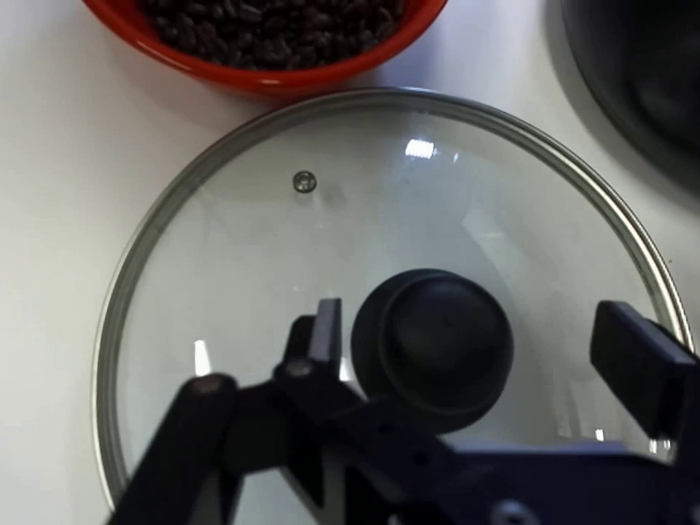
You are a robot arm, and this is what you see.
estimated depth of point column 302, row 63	23.1 cm
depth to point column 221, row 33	23.8 cm
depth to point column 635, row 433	23.0 cm
